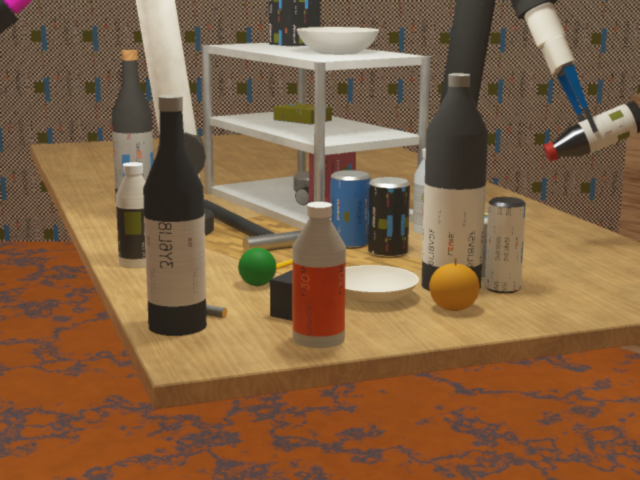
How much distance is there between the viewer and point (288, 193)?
81.94 inches

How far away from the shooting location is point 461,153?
1444 millimetres

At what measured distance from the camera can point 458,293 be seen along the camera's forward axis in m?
1.40

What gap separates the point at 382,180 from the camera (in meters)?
1.68

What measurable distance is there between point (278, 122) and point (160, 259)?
791 millimetres

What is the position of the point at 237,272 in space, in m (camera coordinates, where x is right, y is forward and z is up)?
(-0.127, 1.600, -0.050)

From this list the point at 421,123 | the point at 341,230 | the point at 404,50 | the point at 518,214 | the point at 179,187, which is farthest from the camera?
the point at 404,50

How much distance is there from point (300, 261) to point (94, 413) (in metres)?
1.78

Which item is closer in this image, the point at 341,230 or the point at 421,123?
the point at 341,230

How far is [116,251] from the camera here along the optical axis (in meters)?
1.71

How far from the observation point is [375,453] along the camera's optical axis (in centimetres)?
265.6

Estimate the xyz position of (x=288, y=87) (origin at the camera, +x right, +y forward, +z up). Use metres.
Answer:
(-0.136, 4.496, 0.660)

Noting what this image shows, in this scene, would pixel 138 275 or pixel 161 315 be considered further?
pixel 138 275

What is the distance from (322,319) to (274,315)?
5.32 inches

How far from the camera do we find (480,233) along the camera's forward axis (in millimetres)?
1493

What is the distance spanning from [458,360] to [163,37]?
2.541ft

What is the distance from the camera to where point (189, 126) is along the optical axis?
177.0 centimetres
